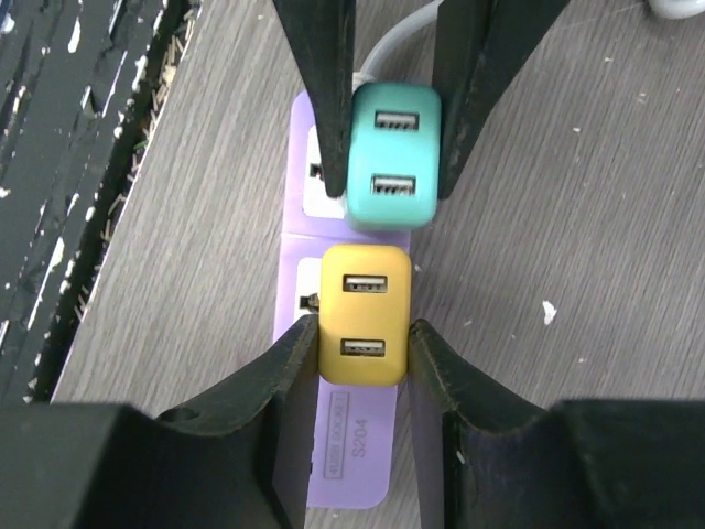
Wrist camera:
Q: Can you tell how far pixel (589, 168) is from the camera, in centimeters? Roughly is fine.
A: 21 cm
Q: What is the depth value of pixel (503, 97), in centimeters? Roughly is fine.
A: 21 cm
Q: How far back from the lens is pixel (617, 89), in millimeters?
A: 209 mm
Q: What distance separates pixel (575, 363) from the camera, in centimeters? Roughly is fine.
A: 21 cm
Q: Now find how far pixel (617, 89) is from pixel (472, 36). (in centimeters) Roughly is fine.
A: 14 cm
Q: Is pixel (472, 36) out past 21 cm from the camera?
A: No
